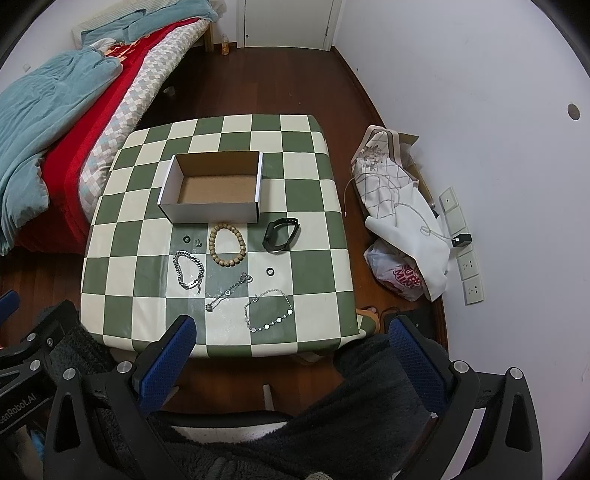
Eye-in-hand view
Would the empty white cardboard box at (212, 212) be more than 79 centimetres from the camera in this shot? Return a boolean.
false
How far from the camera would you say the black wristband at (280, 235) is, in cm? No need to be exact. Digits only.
43
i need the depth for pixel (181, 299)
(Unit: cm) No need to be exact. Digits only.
36
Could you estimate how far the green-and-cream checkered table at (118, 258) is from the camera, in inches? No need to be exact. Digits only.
15
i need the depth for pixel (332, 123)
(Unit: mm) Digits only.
1261
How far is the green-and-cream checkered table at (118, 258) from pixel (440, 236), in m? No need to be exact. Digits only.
0.95
